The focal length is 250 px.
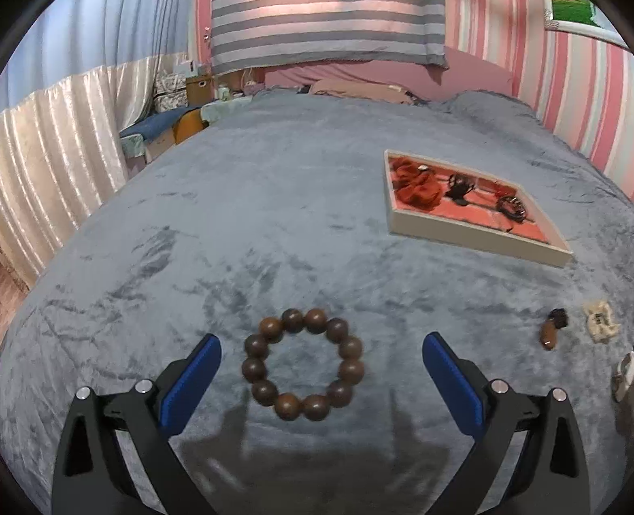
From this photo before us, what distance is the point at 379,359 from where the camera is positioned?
183 millimetres

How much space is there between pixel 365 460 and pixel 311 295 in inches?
5.92

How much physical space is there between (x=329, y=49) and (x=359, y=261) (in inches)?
70.79

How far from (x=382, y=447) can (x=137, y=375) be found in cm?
20.4

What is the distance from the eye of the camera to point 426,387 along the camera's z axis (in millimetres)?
163

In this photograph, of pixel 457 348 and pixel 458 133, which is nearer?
pixel 457 348

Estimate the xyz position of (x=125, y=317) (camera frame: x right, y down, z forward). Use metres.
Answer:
(-0.198, 0.060, 0.196)

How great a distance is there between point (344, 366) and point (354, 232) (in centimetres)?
17.3

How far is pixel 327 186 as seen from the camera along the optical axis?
0.388 meters

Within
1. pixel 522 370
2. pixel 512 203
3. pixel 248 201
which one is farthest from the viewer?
pixel 512 203

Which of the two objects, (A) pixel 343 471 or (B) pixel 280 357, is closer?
(A) pixel 343 471

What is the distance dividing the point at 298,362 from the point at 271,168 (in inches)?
14.20

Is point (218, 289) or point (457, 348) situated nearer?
point (457, 348)

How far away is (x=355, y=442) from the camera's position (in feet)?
0.446

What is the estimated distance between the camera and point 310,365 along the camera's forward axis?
18.1 centimetres

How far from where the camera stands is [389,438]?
136 mm

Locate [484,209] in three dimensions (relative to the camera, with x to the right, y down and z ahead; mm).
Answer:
(299, -86, 368)

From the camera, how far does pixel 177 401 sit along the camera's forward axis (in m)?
0.065

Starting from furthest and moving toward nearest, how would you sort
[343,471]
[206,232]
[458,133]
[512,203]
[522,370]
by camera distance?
[458,133]
[512,203]
[206,232]
[522,370]
[343,471]

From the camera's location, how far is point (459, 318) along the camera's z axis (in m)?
0.207

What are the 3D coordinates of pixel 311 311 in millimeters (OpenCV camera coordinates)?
(-5, 44, 204)

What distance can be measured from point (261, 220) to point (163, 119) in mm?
1644

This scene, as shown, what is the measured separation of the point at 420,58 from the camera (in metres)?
1.257
